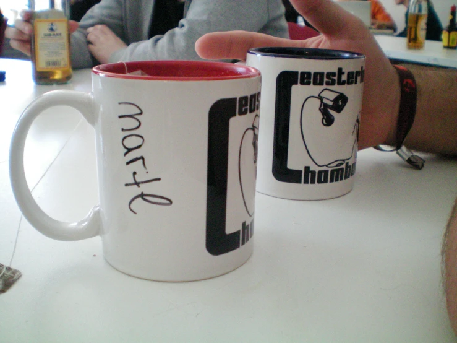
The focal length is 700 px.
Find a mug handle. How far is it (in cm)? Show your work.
Position in the image: (19, 172)
Edge pixels: (45, 94), (55, 239)
Apparent size = √((55 - 45)² + (239 - 94)²) = 145 px
Real size ≈ 6.9 cm
Depth = focal length × real size / apparent size = 700 × 6.9 / 145 = 33.3 cm
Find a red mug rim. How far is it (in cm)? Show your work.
Position in the image: (176, 70)
Edge pixels: (92, 70), (259, 71)
Apparent size = √((259 - 92)² + (71 - 70)²) = 167 px
Real size ≈ 8.8 cm
Depth = focal length × real size / apparent size = 700 × 8.8 / 167 = 36.9 cm
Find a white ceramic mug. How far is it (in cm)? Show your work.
Position in the image: (162, 166)
Edge pixels: (162, 60), (164, 280)
Apparent size = √((164 - 162)² + (280 - 60)²) = 220 px
Real size ≈ 10.2 cm
Depth = focal length × real size / apparent size = 700 × 10.2 / 220 = 32.5 cm
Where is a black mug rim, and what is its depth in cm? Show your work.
Position in the image: (304, 52)
Edge pixels: (247, 51), (363, 55)
Apparent size = √((363 - 247)² + (55 - 51)²) = 116 px
Real size ≈ 7.7 cm
Depth = focal length × real size / apparent size = 700 × 7.7 / 116 = 46.5 cm
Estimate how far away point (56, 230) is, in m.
0.341
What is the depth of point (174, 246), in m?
0.326
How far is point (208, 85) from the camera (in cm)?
31.2
